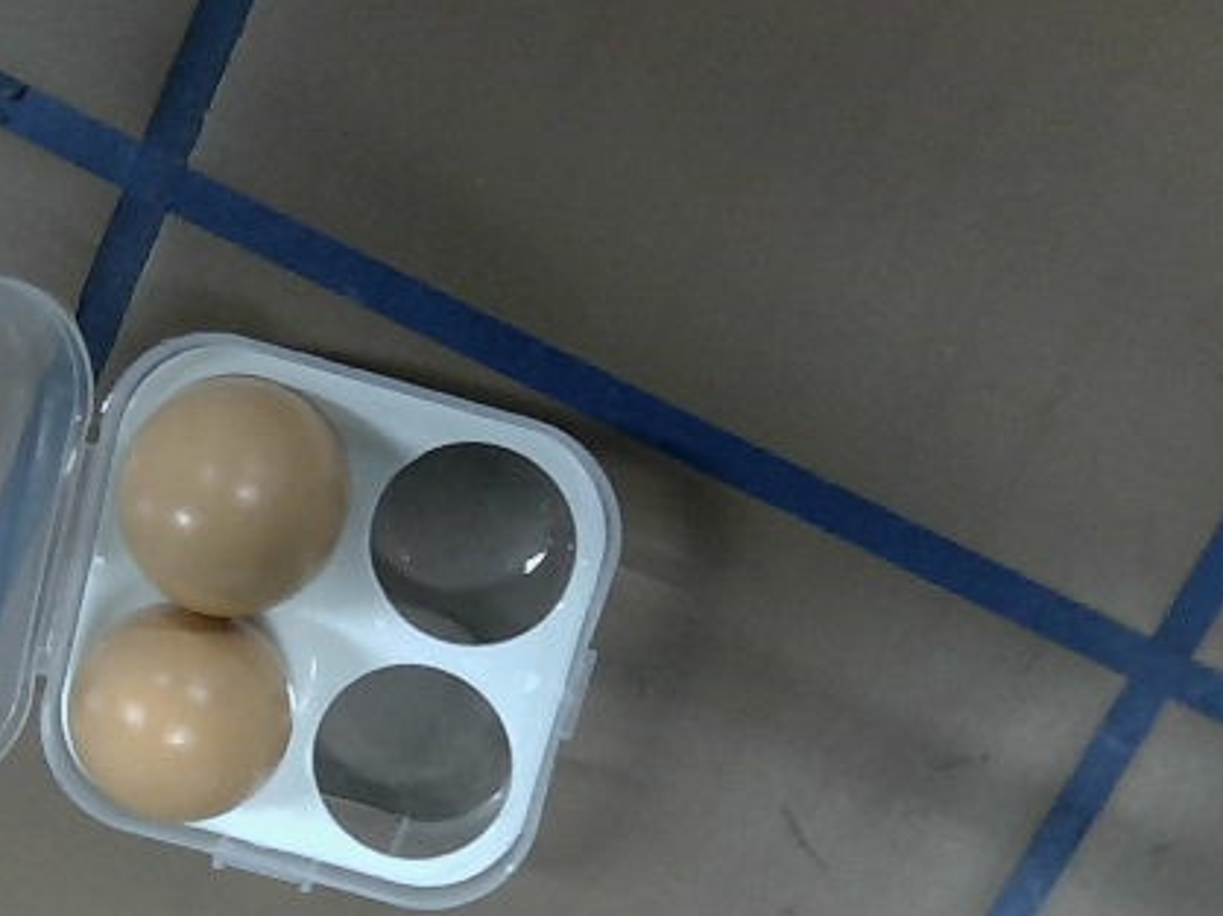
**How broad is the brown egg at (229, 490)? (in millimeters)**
42 mm.

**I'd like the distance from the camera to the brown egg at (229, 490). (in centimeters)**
23.5 cm.

